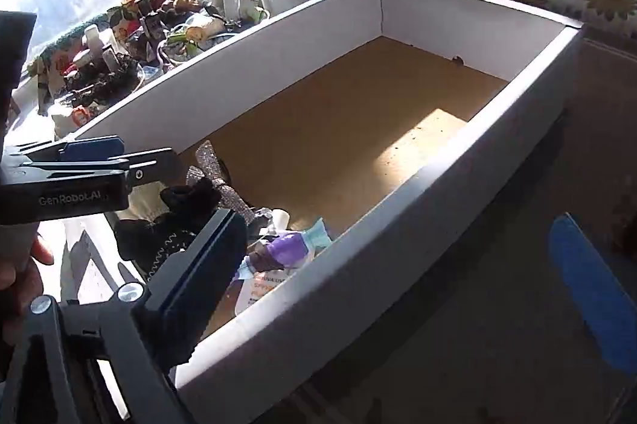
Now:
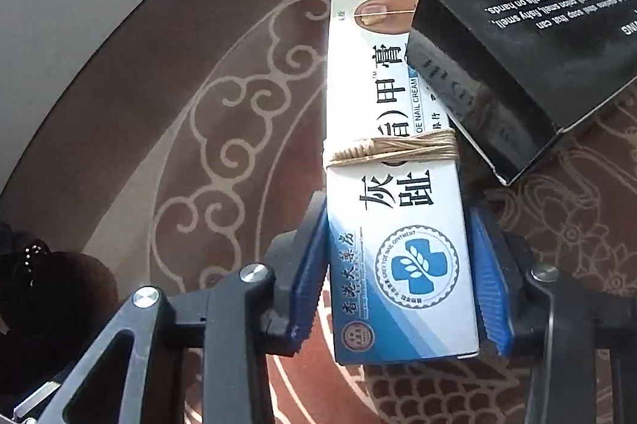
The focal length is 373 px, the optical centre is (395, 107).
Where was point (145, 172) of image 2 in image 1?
hidden
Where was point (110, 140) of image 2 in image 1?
hidden
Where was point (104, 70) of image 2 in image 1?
[520, 202]
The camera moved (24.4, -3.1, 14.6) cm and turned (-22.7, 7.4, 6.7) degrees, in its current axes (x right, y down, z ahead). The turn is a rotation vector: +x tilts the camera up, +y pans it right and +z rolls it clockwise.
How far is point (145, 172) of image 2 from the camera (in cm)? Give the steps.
In image 1: hidden, so can't triangulate
Depth by eye: about 14.0 cm
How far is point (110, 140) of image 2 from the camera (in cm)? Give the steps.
In image 1: hidden, so can't triangulate
Depth by eye: about 14.9 cm
